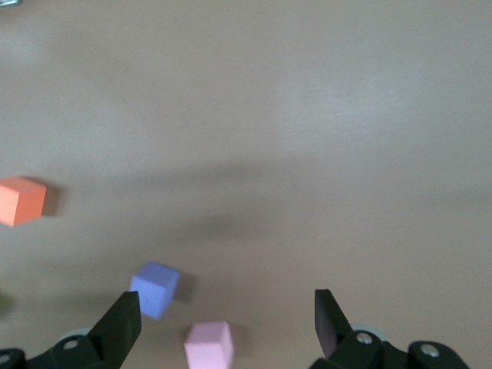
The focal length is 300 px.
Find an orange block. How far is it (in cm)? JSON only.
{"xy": [21, 195], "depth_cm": 49.2}
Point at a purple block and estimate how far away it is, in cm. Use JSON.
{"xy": [209, 347], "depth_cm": 48.6}
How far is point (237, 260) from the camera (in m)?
0.52
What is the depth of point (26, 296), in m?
0.59
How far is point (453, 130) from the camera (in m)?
0.44
